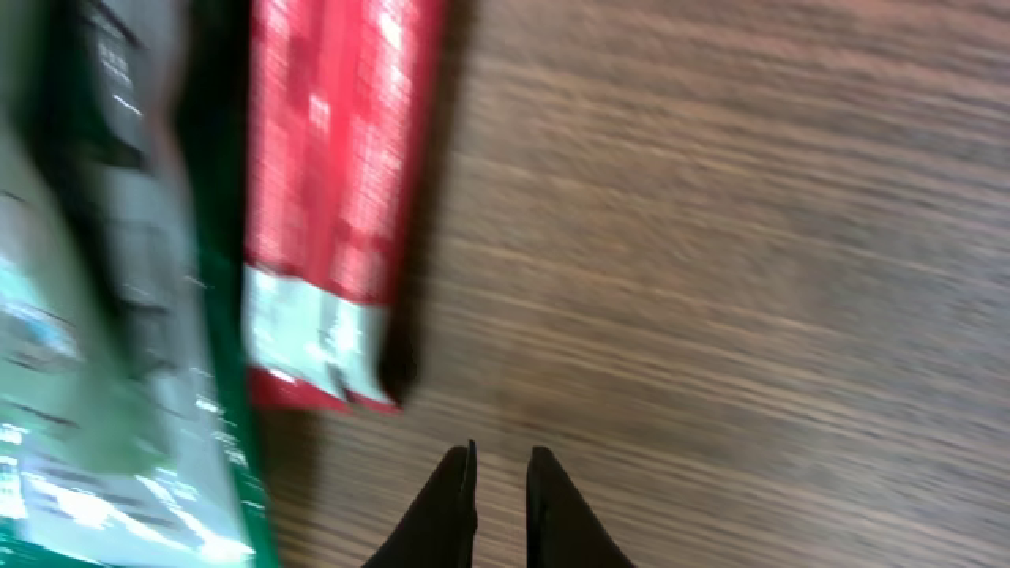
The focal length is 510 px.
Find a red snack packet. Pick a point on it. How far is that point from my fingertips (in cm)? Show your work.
Where the fingertips would meet: at (498, 471), depth ≈ 9.5 cm
Red snack packet: at (344, 52), depth ≈ 7.6 cm
Ahead = object depth - fingertip depth = 7.6 - 9.5 = -1.9 cm
Right of the fingertips ≈ -2.3 cm
Down from the fingertips ≈ -6.9 cm
Total distance = sqrt(ahead^2 + right^2 + down^2) = sqrt((-1.9)^2 + (-2.3)^2 + (-6.9)^2) = 7.5 cm
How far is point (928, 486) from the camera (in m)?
0.096
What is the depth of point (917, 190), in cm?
7.9
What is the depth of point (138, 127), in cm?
7.8
